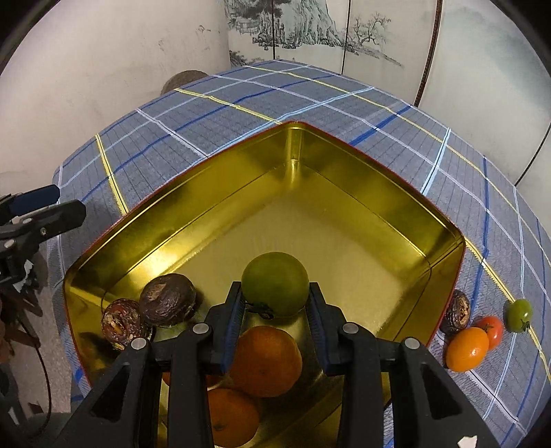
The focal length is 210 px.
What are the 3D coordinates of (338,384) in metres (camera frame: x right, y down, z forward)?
(0.041, 0.096, 0.105)

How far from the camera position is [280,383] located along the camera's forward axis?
3.35 inches

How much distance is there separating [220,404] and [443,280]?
0.154 meters

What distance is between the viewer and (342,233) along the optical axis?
6.44 inches

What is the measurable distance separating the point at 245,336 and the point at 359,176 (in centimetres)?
14.5

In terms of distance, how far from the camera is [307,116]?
0.888 ft

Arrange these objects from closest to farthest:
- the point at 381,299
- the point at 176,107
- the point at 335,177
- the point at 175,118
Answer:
the point at 381,299
the point at 335,177
the point at 175,118
the point at 176,107

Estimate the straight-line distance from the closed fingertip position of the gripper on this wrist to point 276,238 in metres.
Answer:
0.046

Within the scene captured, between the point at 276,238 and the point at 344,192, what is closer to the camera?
the point at 276,238

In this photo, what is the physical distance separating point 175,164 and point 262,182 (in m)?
0.113

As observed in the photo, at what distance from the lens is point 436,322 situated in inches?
3.14

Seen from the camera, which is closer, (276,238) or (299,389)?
(299,389)

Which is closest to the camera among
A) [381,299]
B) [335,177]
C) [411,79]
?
[381,299]

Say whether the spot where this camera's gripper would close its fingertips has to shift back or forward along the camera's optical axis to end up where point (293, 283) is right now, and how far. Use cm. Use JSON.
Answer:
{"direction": "back", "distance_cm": 2.8}

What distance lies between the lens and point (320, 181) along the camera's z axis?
0.193 m

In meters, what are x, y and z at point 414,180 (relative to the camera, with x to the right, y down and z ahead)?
(0.165, -0.063, 0.202)

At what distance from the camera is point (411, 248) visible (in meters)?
0.153

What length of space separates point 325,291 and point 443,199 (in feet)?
0.621

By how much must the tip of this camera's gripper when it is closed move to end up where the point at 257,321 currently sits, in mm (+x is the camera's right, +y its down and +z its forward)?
(-12, 21, 1)

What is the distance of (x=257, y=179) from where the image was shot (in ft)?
0.636

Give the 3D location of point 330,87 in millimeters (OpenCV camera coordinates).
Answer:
(119, -305, 355)

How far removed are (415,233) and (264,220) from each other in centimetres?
12.7

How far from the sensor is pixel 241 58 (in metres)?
1.182

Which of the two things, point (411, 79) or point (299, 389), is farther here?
point (411, 79)

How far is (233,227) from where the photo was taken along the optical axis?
0.551ft

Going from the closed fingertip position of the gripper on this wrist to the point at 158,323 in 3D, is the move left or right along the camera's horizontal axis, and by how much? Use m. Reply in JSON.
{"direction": "left", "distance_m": 0.070}

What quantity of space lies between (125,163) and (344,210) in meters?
0.287
